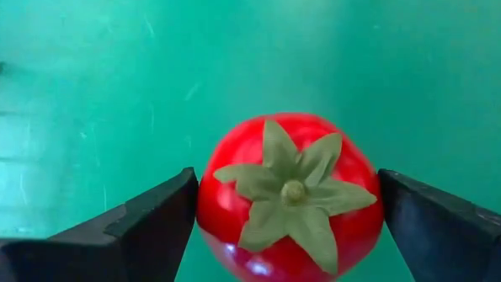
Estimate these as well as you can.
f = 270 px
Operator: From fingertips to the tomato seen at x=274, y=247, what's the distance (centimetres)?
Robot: It measures 3.7 centimetres.
